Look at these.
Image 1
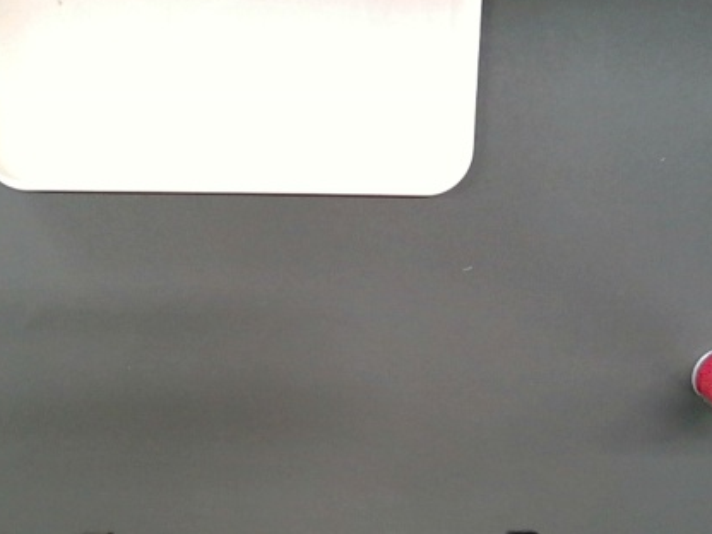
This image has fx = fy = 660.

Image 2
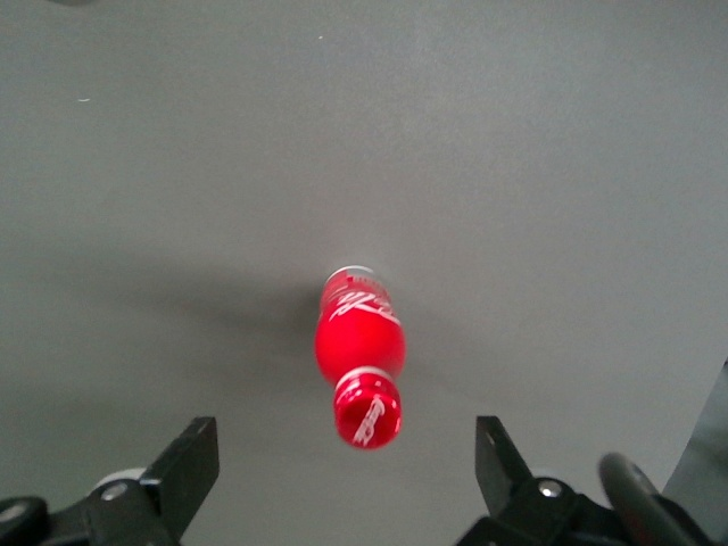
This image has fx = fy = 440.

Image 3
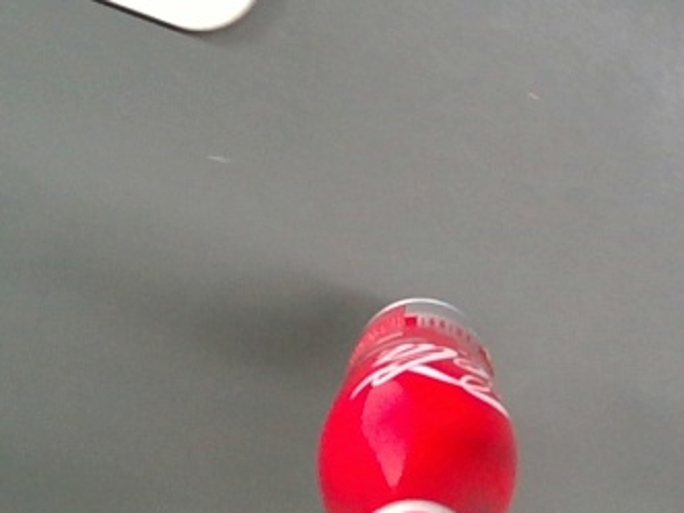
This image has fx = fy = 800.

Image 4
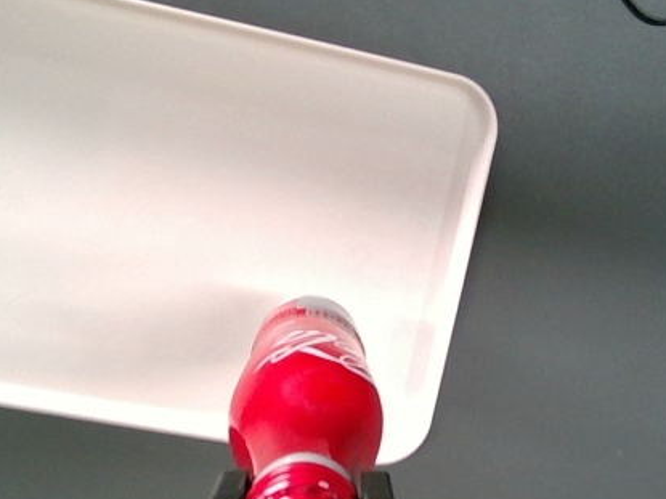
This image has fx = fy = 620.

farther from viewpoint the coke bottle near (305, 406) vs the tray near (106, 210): tray
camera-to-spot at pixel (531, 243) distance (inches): 17
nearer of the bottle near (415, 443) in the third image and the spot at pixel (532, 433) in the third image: bottle near (415, 443) in the third image
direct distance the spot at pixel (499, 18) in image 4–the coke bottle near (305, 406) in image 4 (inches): 14
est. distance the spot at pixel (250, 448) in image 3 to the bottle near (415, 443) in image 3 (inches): 12
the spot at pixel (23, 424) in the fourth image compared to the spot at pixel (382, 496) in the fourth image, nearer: spot at pixel (382, 496) in the fourth image
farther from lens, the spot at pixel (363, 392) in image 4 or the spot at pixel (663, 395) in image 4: spot at pixel (663, 395) in image 4
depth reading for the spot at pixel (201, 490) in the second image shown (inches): 5
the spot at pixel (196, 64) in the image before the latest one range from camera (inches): 17
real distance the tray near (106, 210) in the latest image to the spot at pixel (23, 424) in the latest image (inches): 6
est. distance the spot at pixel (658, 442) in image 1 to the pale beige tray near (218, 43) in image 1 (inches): 19
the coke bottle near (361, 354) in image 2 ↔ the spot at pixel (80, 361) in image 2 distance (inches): 10
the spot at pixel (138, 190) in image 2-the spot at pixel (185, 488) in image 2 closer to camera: spot at pixel (185, 488) in image 2
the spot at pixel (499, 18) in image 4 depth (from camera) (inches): 17
